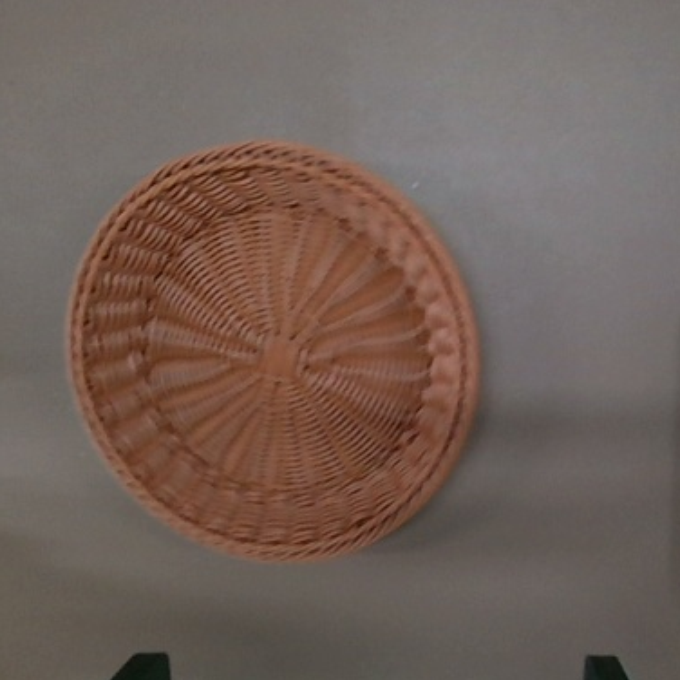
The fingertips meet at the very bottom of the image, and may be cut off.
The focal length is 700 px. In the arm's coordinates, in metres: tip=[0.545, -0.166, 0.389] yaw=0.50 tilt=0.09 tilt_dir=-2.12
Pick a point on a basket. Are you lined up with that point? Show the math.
Basket: pixel (273, 349)
Spot straight below the gripper: (450, 415)
Offset right in the image ≈ -0.136 m
Offset up in the image ≈ 0.043 m
Image right, in the arm's axes = (cos(yaw), sin(yaw)) = (cos(0.50), sin(0.50)) = (0.878, 0.479)
Image up, in the arm's axes = (-sin(yaw), cos(yaw)) = (-0.479, 0.878)
Move = offset right × image right + offset up × image up = -0.136 × (0.878, 0.479) + 0.043 × (-0.479, 0.878) = (-0.140, -0.027) m
Goal = tip + move = (0.545, -0.166) + (-0.140, -0.027) = (0.405, -0.193) m
Length of the move = √((-0.140)² + (-0.027)²) = 0.143 m
Lined up (within 0.02 m)? 0.143 ≥ 0.02, so no
